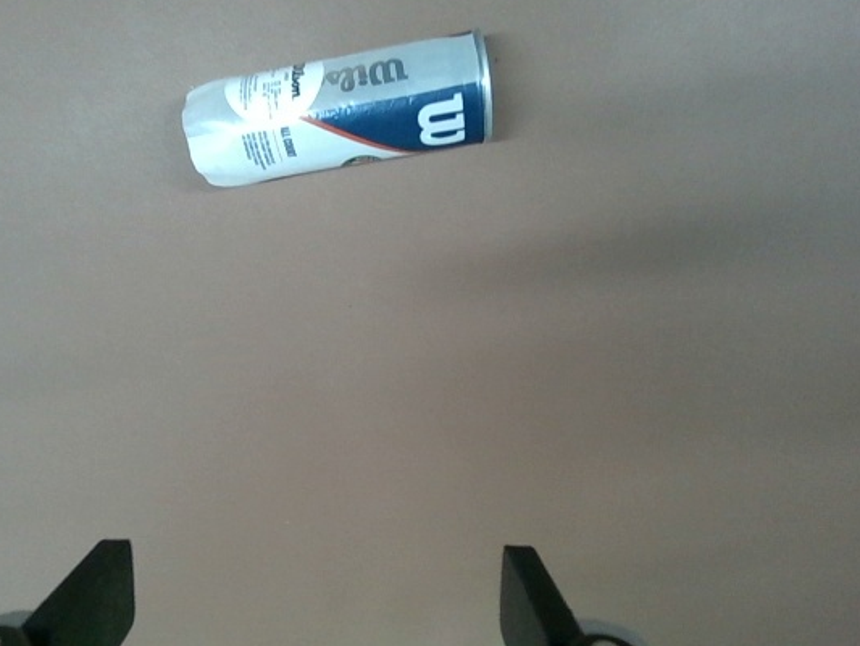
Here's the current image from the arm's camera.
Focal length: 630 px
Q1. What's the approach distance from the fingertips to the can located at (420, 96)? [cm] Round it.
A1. 26 centimetres

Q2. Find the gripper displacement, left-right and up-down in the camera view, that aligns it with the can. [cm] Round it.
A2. right 5 centimetres, up 20 centimetres

